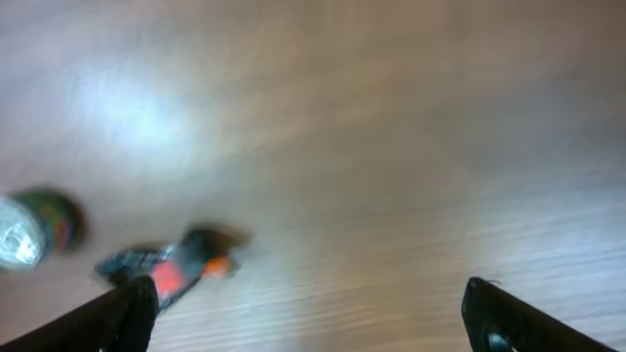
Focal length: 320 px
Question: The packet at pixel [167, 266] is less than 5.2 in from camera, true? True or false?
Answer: False

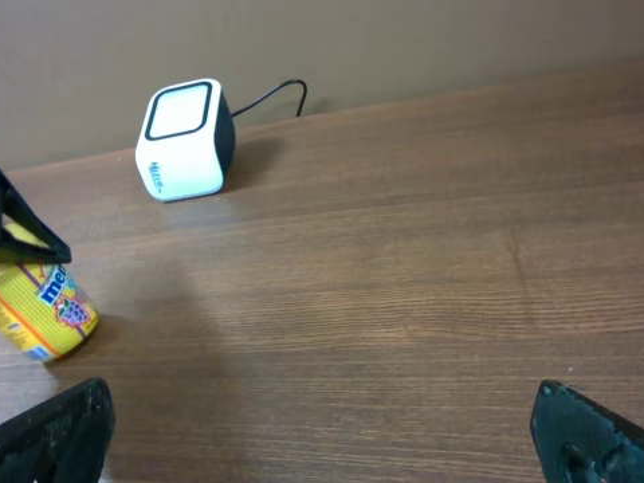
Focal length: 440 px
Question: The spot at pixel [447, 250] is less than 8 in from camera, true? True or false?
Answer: False

